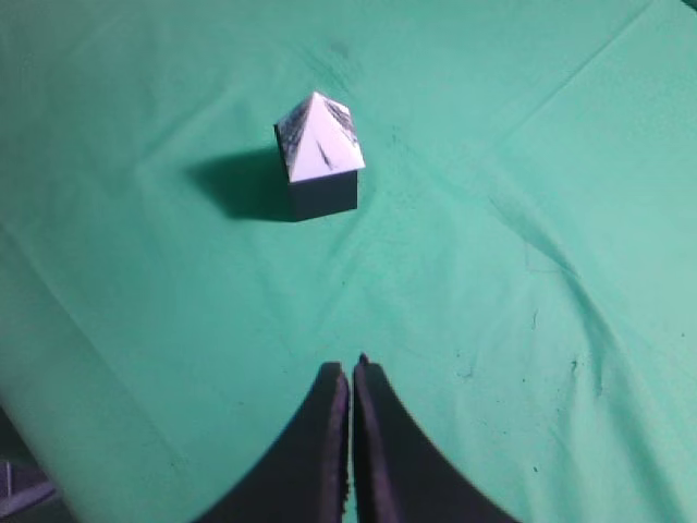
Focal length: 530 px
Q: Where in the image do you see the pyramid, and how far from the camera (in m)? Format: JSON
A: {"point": [318, 137], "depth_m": 0.404}
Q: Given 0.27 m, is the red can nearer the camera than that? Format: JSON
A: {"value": null}
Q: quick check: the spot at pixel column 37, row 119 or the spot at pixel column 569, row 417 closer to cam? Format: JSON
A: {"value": "spot at pixel column 569, row 417"}
